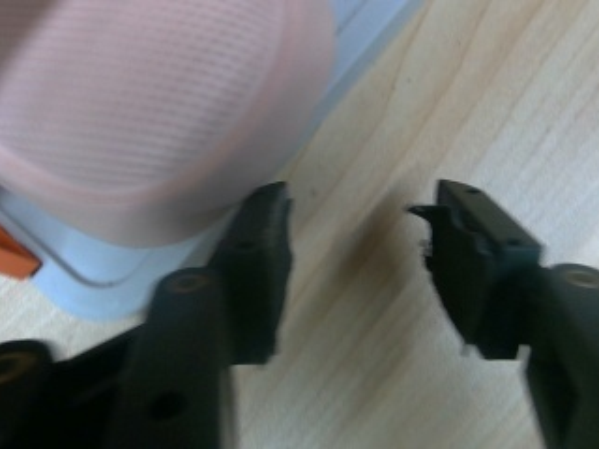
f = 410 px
depth from camera for the pink slipper at 126,103
Roughly is fine.
10 cm
From pixel 296,247, how far is pixel 354,354? Roughly is fine.
4 cm
what depth is pixel 375,27 at
Roughly is fine.
12 cm
